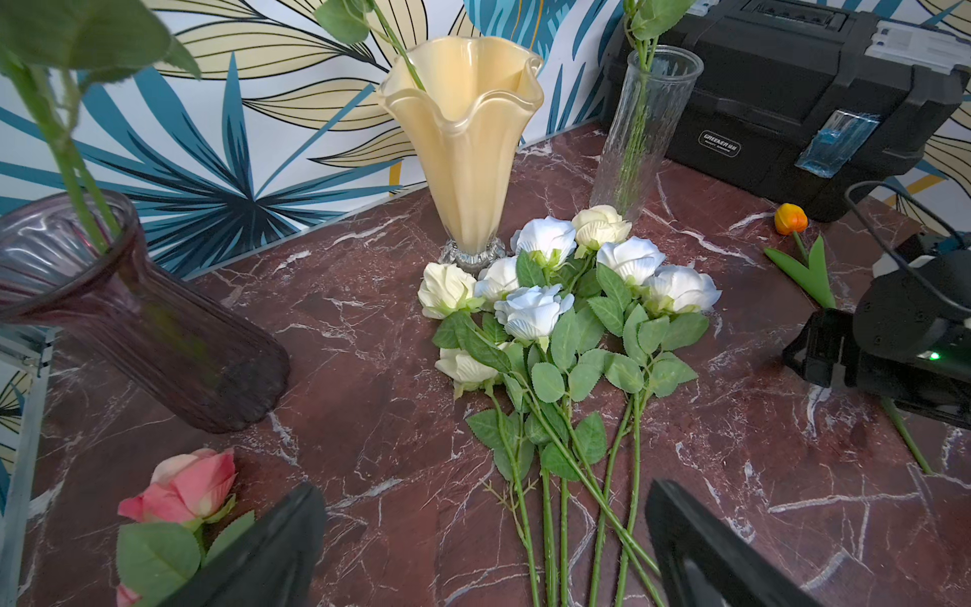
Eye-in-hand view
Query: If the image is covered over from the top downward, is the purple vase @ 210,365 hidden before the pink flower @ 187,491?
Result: Yes
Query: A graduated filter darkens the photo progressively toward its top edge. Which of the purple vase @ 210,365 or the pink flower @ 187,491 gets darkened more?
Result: The purple vase
